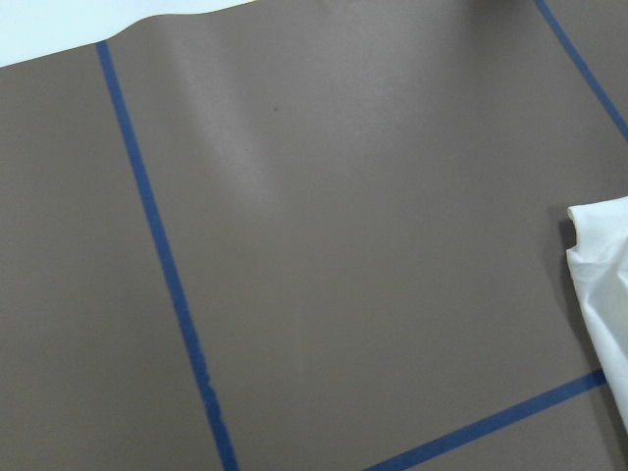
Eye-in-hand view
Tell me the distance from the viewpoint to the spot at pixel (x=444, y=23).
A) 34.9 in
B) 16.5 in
B
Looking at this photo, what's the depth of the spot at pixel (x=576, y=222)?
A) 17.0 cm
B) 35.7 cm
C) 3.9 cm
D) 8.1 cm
B
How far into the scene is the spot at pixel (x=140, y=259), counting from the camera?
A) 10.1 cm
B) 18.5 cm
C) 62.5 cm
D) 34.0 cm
D
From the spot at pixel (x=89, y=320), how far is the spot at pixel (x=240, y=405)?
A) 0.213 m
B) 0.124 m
B
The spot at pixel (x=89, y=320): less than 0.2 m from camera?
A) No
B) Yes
A
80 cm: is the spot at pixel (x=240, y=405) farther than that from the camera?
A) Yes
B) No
B
